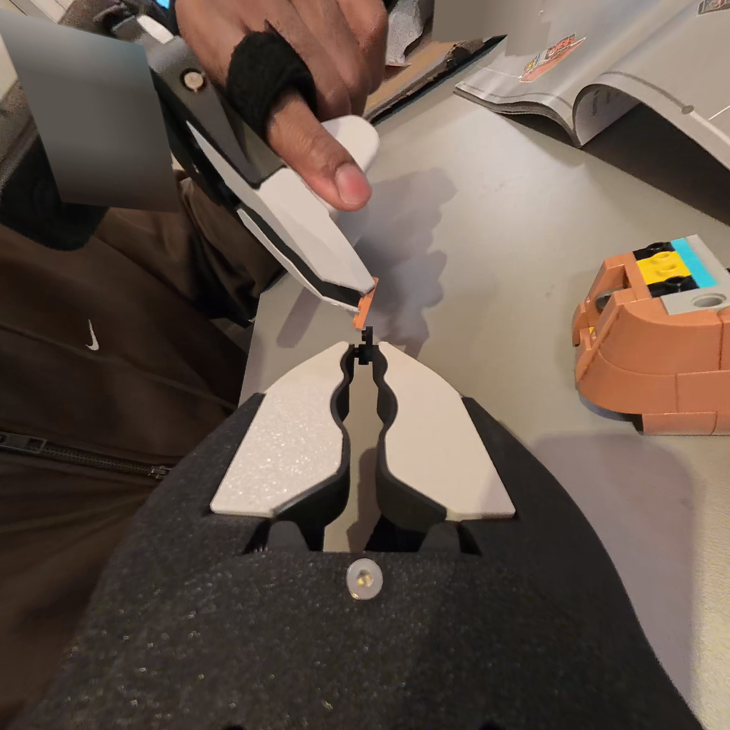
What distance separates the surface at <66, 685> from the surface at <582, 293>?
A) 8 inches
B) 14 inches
A
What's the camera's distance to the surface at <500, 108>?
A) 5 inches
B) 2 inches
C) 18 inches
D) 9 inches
D
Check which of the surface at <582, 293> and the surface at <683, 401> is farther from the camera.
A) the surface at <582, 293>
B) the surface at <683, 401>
A
